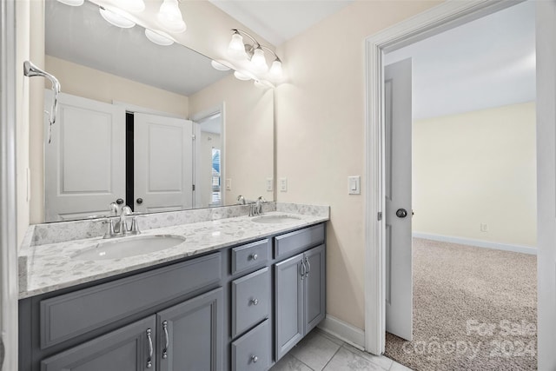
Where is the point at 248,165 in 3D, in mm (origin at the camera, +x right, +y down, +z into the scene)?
(-252, -168, 1925)

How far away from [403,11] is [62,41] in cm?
181

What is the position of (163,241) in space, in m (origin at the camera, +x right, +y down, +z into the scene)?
(-0.58, 0.28, 1.16)

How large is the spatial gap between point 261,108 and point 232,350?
1.71 meters

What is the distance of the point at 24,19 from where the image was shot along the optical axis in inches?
29.0

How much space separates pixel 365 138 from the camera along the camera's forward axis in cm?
148

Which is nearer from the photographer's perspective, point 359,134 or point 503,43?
point 359,134

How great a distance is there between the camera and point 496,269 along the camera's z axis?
2.85 metres

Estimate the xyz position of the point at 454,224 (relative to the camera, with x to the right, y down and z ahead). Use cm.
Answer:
(314, 69, 405)

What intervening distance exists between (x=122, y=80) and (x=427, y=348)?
244 centimetres

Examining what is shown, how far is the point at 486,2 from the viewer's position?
1.10 m

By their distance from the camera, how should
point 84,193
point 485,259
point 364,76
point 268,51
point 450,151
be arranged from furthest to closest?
point 450,151, point 485,259, point 268,51, point 364,76, point 84,193

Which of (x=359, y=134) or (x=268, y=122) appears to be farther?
(x=268, y=122)

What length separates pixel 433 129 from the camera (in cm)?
422

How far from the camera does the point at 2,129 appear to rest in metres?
0.35

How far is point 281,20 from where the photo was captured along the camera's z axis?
1754 mm

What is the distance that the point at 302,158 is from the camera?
1.84 metres

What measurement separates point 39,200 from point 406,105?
209cm

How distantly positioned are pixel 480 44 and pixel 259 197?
7.77 ft

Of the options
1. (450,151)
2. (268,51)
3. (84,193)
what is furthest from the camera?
(450,151)

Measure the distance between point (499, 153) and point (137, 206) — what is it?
488cm

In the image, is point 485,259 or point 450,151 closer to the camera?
point 485,259

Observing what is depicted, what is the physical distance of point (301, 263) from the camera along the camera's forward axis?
1.45m
